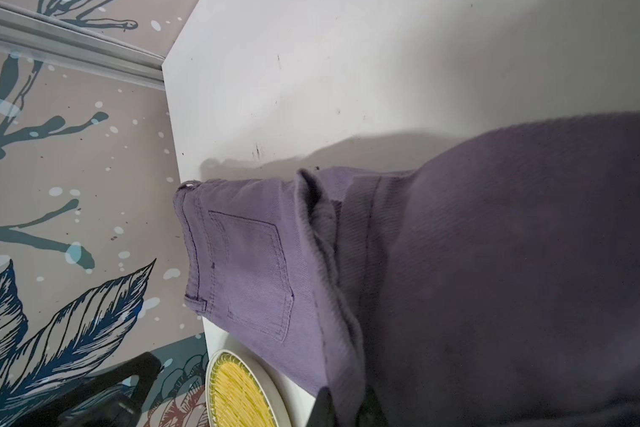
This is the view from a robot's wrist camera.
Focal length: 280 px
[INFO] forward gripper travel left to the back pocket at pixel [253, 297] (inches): 7.2
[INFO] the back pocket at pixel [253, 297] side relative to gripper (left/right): left
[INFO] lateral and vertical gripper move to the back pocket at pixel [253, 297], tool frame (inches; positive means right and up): (-3.9, -3.9)
